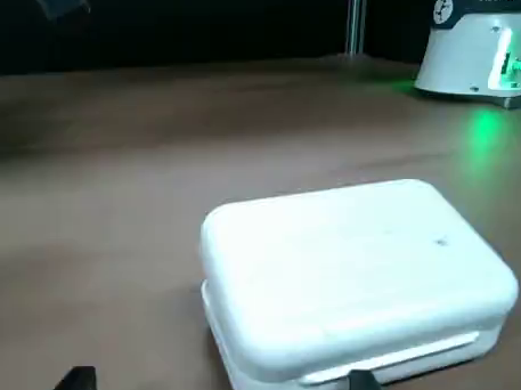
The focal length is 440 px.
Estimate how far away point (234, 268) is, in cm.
15.4
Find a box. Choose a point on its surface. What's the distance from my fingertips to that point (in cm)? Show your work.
Where the fingertips would meet: at (224, 374), depth ≈ 15.6 cm
Box: at (333, 282), depth ≈ 15.0 cm
Ahead = object depth − fingertip depth = 15.0 − 15.6 = -0.6 cm
Right of the fingertips ≈ 3.7 cm
Down from the fingertips ≈ -3.3 cm
Straight-line distance = √(ahead² + right² + down²) = √((-0.6)² + 3.7² + (-3.3)²) = 5.0 cm
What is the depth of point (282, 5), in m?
1.177
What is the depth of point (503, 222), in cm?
28.3
